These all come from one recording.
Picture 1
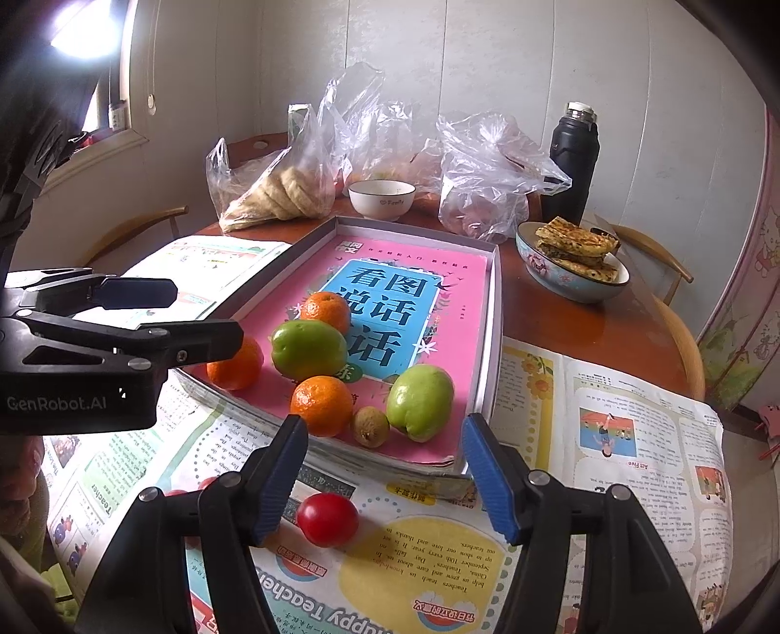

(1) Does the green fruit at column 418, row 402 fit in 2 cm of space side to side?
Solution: no
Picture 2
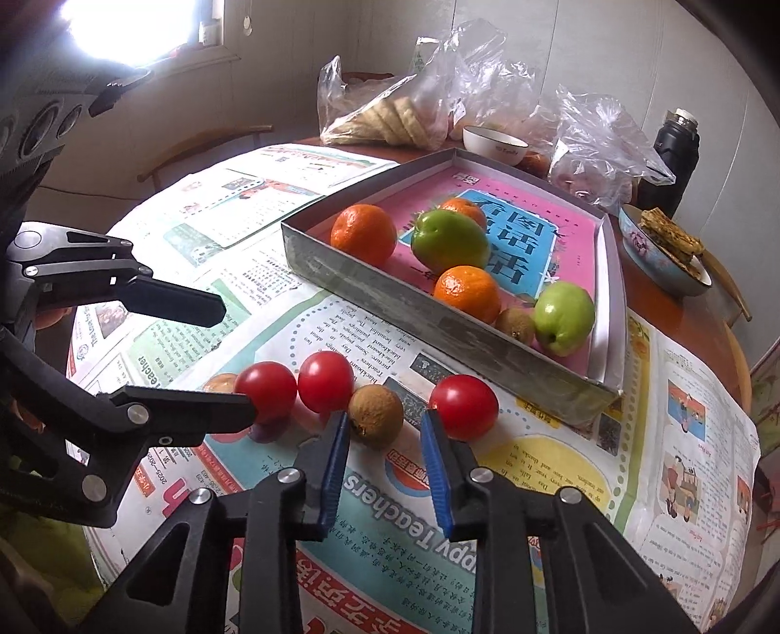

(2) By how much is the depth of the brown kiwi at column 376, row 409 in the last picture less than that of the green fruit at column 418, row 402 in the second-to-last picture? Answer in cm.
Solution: 3.9 cm
